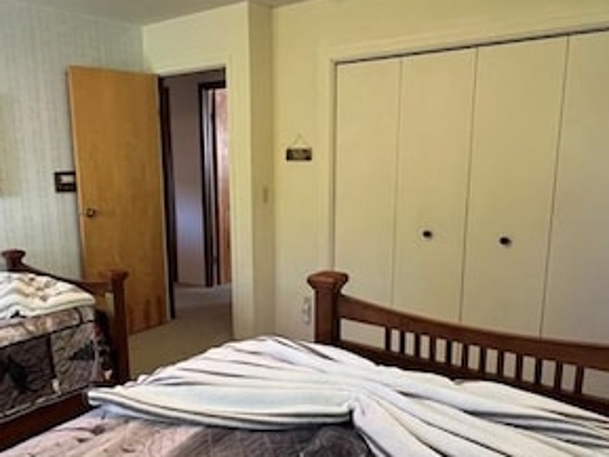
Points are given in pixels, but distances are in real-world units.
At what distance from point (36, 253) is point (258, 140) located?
1.60 m

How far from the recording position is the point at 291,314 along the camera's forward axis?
3778 millimetres

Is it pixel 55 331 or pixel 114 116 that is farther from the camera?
pixel 114 116

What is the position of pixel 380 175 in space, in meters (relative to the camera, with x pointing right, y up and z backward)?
(0.43, 0.31, -3.35)

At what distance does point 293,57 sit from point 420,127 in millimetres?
952

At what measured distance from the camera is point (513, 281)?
9.83 feet

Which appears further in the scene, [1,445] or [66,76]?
[66,76]

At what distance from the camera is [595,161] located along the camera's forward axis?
275 centimetres

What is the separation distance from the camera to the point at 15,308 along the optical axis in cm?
235

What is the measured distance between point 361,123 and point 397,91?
0.27 meters

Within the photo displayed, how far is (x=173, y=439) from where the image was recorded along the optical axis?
1.29 m

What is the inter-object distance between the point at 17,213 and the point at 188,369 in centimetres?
225

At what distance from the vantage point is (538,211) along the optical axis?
2898 millimetres

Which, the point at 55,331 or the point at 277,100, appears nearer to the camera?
the point at 55,331

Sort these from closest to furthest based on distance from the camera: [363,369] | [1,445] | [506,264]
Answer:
[363,369], [1,445], [506,264]

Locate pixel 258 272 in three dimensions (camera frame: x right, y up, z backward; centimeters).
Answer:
(-33, -30, -366)

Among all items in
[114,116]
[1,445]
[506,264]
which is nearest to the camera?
[1,445]

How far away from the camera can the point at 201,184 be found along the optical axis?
17.4 ft

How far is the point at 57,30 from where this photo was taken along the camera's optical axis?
334cm

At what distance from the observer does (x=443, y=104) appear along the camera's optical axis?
312cm

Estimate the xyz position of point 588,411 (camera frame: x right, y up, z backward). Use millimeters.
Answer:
(675, -446, -1386)

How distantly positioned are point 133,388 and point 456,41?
7.92 feet

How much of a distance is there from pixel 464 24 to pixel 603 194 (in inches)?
42.6
